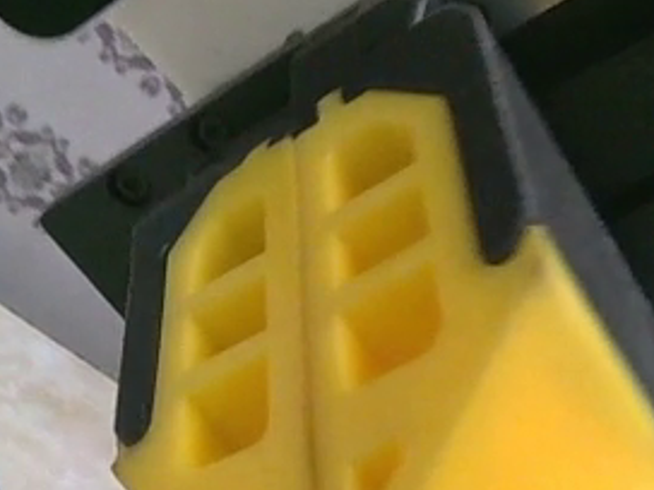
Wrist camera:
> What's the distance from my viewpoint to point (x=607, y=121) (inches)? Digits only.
5.2
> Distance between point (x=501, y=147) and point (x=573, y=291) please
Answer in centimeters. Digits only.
1.6
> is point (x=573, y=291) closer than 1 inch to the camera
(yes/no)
No.
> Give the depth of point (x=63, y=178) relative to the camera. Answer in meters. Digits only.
0.711
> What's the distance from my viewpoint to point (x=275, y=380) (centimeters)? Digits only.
9.2
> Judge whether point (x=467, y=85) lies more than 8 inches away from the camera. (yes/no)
No.
